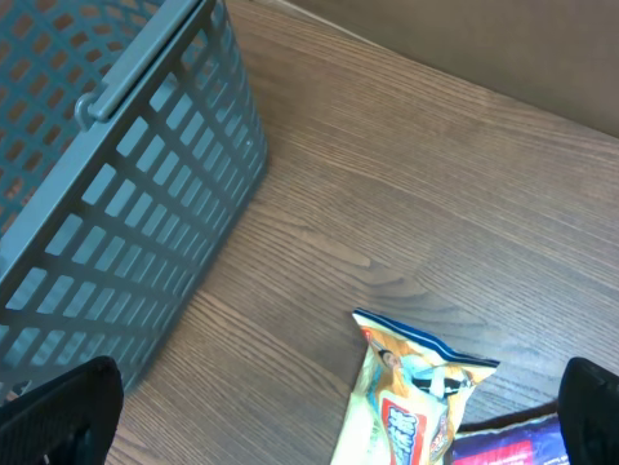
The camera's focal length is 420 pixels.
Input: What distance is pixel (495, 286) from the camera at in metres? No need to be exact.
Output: The depth of pixel (495, 286) is 0.42 m.
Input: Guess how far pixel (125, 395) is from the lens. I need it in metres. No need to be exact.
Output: In this image, the depth of pixel (125, 395) is roughly 0.44 m.
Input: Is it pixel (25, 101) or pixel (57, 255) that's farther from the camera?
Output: Comparing pixel (57, 255) and pixel (25, 101), the more distant object is pixel (25, 101).
